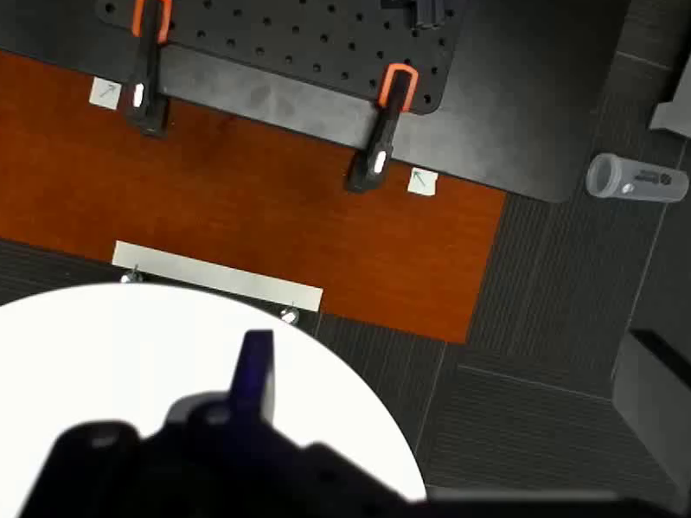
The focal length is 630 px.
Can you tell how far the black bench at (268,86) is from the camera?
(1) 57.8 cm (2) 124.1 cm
(1) 57.8 cm
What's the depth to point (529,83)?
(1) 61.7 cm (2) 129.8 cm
(1) 61.7 cm
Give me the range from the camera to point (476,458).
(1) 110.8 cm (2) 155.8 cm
(2) 155.8 cm
